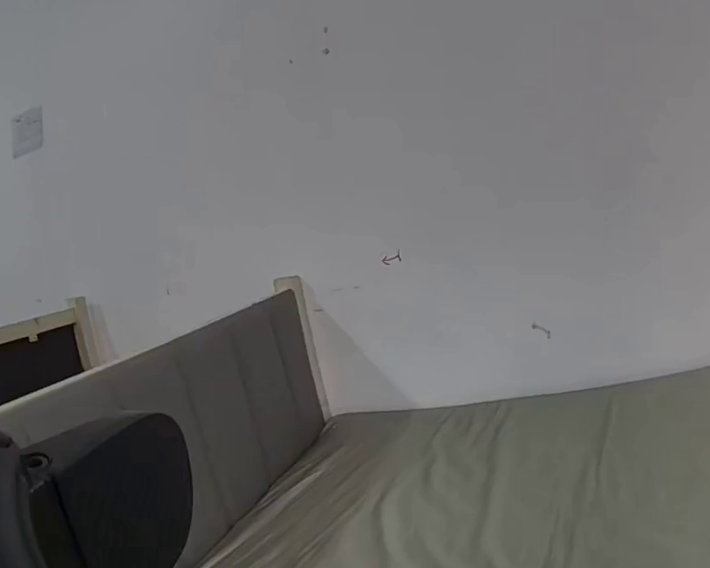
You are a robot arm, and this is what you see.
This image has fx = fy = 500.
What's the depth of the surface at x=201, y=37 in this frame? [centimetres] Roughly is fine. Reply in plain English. Its depth is about 130 cm.
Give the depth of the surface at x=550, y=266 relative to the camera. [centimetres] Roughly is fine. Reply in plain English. About 109 cm.
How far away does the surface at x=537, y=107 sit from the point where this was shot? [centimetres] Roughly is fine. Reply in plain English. Roughly 103 cm.
